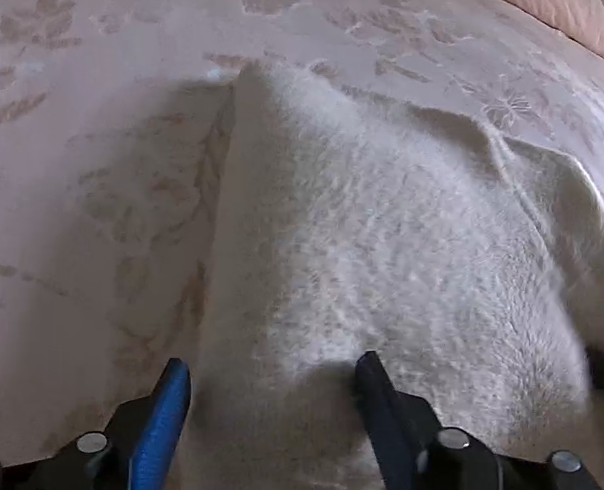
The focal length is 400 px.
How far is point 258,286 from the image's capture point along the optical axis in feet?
0.46

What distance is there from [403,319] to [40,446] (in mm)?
154

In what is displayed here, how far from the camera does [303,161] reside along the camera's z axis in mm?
177

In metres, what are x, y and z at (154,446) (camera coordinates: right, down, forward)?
(-0.032, 0.044, 0.076)

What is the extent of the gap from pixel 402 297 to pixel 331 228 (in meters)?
0.04

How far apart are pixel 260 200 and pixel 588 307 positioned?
185mm

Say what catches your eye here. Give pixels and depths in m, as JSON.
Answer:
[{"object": "folded cream knit garment", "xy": [376, 254], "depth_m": 0.158}, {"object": "pink patterned bed cover", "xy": [12, 163], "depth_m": 0.184}]

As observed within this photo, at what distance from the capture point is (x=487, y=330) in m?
0.15

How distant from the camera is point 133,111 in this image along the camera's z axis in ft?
0.75

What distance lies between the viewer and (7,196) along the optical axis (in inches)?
6.78

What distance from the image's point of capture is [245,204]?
6.56 inches

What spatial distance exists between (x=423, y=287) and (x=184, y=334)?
0.10 m

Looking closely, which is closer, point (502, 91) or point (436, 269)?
point (436, 269)

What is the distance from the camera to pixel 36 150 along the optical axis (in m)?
0.19

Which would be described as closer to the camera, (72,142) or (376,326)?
(376,326)

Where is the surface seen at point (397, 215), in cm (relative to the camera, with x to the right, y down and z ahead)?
(4.2, -1.3, 17.2)

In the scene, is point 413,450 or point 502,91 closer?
point 413,450

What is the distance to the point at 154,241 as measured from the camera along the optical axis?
186mm
